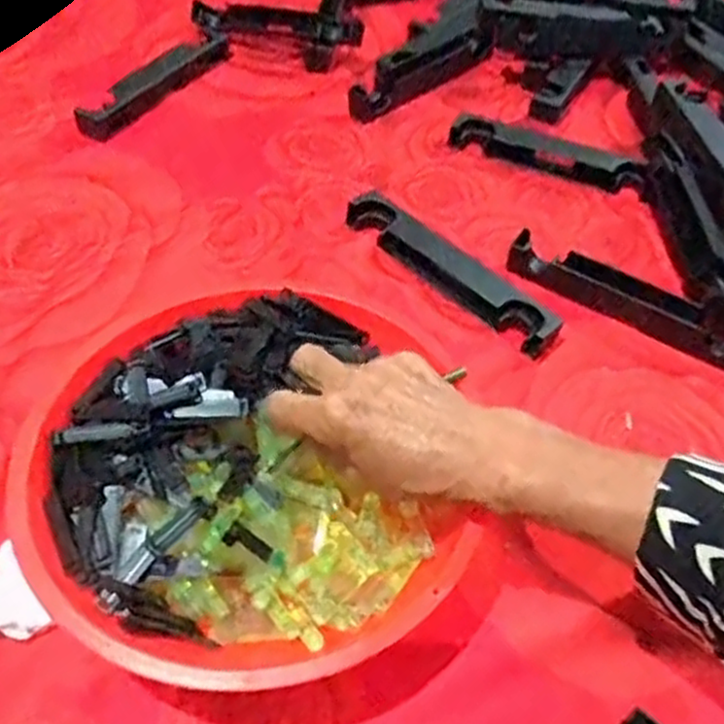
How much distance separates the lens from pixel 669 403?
532 mm

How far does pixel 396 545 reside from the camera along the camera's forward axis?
0.415 m

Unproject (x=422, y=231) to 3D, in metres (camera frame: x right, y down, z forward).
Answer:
(0.048, -0.104, 0.605)

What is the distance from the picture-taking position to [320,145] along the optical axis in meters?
0.710

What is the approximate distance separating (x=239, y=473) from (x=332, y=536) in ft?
0.214

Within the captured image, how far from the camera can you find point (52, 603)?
0.350m

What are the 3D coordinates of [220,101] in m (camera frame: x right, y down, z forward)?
(-0.143, -0.262, 0.770)

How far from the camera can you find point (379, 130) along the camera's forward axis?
74.2cm

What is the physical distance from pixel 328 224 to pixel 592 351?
0.768 ft

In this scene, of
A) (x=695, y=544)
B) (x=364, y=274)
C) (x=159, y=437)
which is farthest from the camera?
(x=364, y=274)

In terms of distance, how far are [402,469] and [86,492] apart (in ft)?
0.559

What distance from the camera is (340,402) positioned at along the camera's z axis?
1.213 feet

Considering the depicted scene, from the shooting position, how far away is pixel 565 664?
40.3cm

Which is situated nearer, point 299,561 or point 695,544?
point 695,544

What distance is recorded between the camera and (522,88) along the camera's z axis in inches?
30.95

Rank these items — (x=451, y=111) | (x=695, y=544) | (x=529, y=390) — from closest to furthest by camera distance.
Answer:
(x=695, y=544) < (x=529, y=390) < (x=451, y=111)

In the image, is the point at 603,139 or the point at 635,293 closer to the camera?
the point at 635,293

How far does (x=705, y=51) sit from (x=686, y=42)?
29 millimetres

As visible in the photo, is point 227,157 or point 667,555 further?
point 227,157

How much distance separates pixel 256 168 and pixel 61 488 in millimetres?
376

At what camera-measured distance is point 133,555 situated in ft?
1.263

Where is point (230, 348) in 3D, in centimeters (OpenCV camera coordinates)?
(-7.8, -0.8, 44.9)

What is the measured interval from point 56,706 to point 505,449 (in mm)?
265
